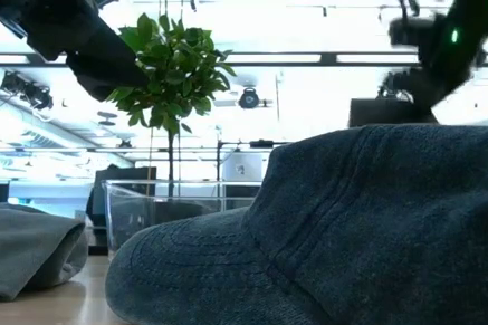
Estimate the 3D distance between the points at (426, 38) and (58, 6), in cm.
39.0
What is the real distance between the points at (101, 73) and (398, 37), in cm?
34.6
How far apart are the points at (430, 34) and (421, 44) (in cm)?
1.5
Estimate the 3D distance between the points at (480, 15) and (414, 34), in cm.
7.4
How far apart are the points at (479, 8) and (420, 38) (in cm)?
7.2
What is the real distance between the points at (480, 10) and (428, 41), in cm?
6.4
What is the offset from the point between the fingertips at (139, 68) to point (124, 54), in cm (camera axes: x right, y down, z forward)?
-0.3, -0.4, -2.1
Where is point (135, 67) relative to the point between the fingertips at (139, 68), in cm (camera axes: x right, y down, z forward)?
-1.1, -0.8, 1.9
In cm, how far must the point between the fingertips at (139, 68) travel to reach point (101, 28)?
4.0
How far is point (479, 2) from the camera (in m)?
0.39
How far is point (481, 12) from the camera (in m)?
0.40
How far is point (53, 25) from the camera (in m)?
0.29
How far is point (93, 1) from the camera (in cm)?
35.8
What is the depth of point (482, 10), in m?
0.40
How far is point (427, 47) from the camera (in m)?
0.45
